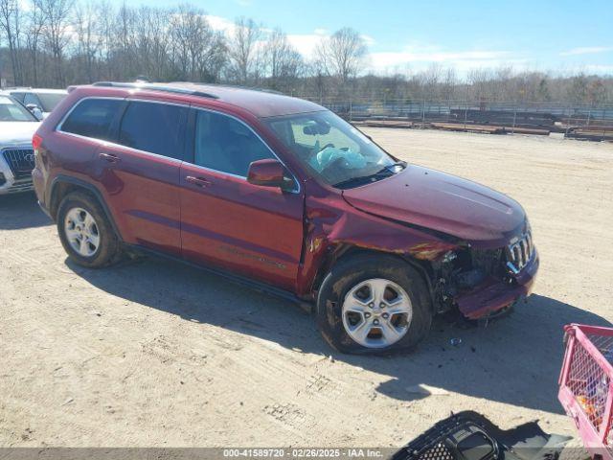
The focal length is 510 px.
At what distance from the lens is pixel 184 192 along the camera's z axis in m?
4.49

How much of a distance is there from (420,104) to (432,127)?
5.10m

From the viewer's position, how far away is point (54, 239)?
6.52 m

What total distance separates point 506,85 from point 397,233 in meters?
59.0

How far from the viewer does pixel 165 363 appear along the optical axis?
3686 millimetres

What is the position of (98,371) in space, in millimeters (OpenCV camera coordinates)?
(-1469, 996, 3580)

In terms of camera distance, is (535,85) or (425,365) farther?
(535,85)

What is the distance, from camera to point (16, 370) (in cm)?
357

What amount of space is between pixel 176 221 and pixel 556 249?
15.7 ft

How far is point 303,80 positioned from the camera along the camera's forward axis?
6444 centimetres

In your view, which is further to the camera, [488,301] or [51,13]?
[51,13]

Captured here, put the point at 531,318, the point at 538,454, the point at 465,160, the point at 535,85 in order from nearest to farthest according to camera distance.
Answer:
the point at 538,454 → the point at 531,318 → the point at 465,160 → the point at 535,85

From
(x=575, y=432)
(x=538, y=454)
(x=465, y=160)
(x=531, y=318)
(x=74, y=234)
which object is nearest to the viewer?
(x=538, y=454)

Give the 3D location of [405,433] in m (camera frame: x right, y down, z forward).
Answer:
(0.59, 1.21, 3.01)

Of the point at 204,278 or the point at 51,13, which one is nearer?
the point at 204,278

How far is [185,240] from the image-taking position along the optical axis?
4602 mm

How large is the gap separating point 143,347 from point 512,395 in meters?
2.70

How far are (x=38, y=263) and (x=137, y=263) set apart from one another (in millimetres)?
1079

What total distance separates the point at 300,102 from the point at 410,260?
2368mm

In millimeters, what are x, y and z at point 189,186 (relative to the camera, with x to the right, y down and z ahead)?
(-1030, -383, 4457)

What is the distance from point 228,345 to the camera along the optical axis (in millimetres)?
3961

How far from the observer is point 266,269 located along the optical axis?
4.19 meters

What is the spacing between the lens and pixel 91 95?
534 centimetres
